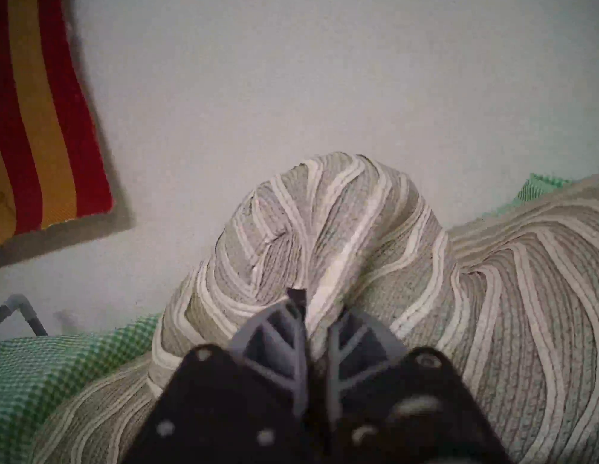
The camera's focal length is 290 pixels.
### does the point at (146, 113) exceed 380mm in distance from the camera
no

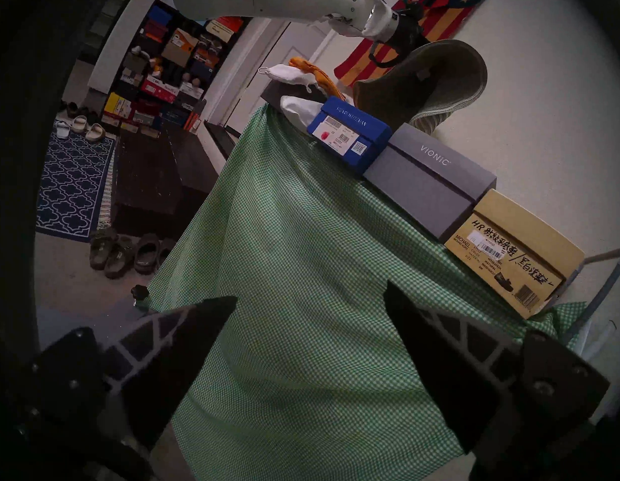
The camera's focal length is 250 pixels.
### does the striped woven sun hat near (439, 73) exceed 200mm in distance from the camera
yes

